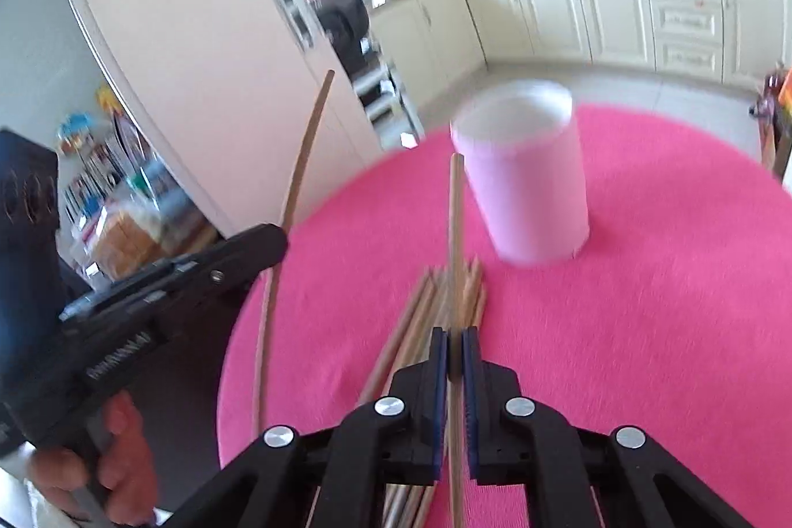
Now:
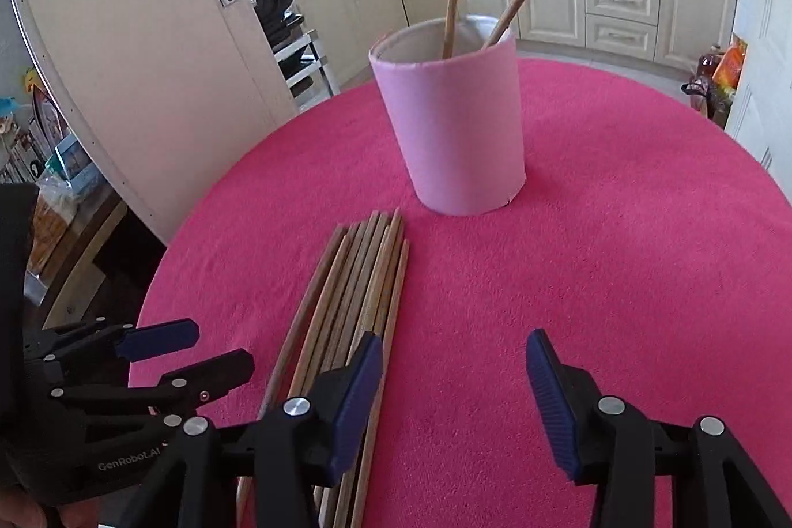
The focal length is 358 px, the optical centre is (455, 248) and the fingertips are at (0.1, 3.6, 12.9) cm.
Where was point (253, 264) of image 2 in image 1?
[346, 299]
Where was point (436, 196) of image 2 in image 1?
[511, 247]
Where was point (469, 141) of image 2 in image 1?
[538, 206]
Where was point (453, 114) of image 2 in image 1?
[523, 185]
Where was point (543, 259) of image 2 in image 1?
[599, 308]
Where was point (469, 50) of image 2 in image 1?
[537, 128]
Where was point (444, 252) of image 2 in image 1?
[516, 299]
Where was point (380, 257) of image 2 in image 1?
[462, 300]
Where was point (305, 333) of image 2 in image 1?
[393, 362]
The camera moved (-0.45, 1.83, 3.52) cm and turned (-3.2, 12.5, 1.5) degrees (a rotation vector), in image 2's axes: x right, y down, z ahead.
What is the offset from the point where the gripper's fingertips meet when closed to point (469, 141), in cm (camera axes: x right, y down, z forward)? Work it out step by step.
Match in image 1: (538, 206)
Lens distortion: small
Without the rotation = (538, 206) rotated by (3.2, -12.5, -1.5) degrees = (457, 186)
Shift in y = 186 - 141 = 45 px
Pixels from centre = 186 - 248 = -62 px
Depth = (focal length * move down - pixels from centre * move ahead) / shift = (358 * 1.83 - (-62) * 3.52) / 45 = (655.14 - (-218.24)) / 45 = 873.38 / 45 = 19.4 cm
Right of the camera ~ 0.8 cm
Down from the camera ~ -6.0 cm
From the fingertips = (right, down, depth) - fingertips = (0.8, -6.0, 19.4) - (0.1, 3.6, 12.9) = (0.7, -9.6, 6.5) cm
Between the fingers? no
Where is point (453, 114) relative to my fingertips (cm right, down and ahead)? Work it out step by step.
Match in image 1: (523, 185)
Lens distortion: too large to triangulate
Depth ~ 17.1 cm
Right of the camera ~ -0.1 cm
Down from the camera ~ -6.8 cm
From the fingertips = (right, down, depth) - fingertips = (-0.1, -6.8, 17.1) - (0.1, 3.6, 12.9) = (-0.2, -10.4, 4.2) cm
Between the fingers? no
